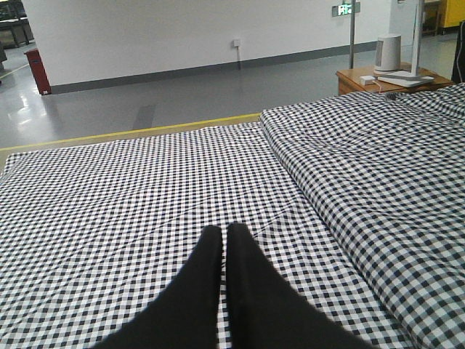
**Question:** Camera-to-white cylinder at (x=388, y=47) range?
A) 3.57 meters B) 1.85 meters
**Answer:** B) 1.85 meters

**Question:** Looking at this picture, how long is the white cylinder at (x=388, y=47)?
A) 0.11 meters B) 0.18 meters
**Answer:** B) 0.18 meters

